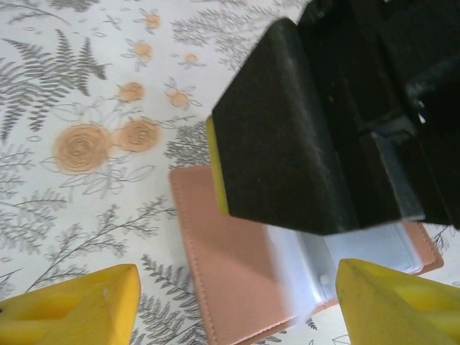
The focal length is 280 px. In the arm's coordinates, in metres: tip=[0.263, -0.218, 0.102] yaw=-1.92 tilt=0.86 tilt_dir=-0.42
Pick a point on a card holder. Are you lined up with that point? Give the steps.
Card holder: at (215, 251)
Spot straight below the gripper: (227, 282)
Gap right in the image ≈ -0.007 m
Gap up in the image ≈ 0.017 m
Image right, in the arm's axes = (cos(yaw), sin(yaw)) = (cos(-1.92), sin(-1.92)) = (-0.342, -0.940)
Image up, in the arm's axes = (-sin(yaw), cos(yaw)) = (0.940, -0.342)
Move = gap right × image right + gap up × image up = -0.007 × (-0.342, -0.940) + 0.017 × (0.940, -0.342) = (0.018, 0.001) m
New position = tip + move = (0.263, -0.218) + (0.018, 0.001) = (0.281, -0.217) m
Distance to move = √(0.018² + 0.001²) = 0.018 m
Lined up (within 0.02 m)? 0.018 < 0.02, so yes
